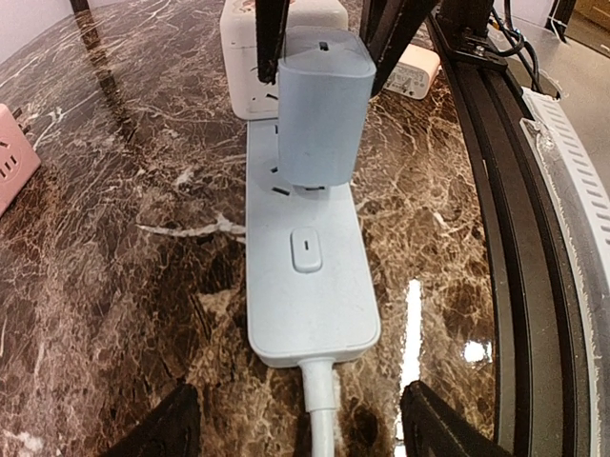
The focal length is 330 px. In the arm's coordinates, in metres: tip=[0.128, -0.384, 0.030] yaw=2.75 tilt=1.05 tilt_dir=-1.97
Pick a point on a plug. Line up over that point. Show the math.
Plug: at (20, 161)
Going straight down, the gripper lands at: (304, 404)
Error right in the picture ≈ -0.196 m
Error up in the picture ≈ 0.128 m
Picture right, in the arm's axes = (cos(yaw), sin(yaw)) = (cos(2.75), sin(2.75)) = (-0.924, 0.382)
Picture up, in the arm's axes = (-sin(yaw), cos(yaw)) = (-0.382, -0.924)
Move = error right · picture right + error up · picture up = -0.196 · (-0.924, 0.382) + 0.128 · (-0.382, -0.924) = (0.132, -0.193) m
Goal = tip + move = (0.128, -0.384) + (0.132, -0.193) = (0.260, -0.577) m
Length of the move = √(0.132² + (-0.193)²) = 0.234 m
Lined up before moving (within 0.02 m)? 0.234 ≥ 0.02, so no
